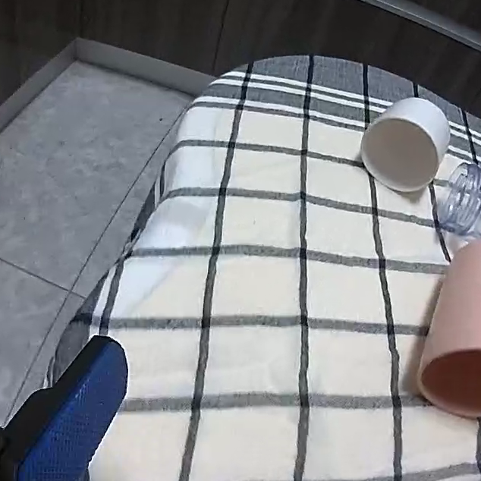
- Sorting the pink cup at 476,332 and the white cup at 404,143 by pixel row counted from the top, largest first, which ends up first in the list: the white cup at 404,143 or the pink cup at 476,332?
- The pink cup
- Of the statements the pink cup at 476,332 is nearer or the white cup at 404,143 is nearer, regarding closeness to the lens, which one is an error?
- The white cup is nearer
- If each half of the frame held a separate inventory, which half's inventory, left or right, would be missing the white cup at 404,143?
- Left
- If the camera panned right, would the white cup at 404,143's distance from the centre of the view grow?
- No
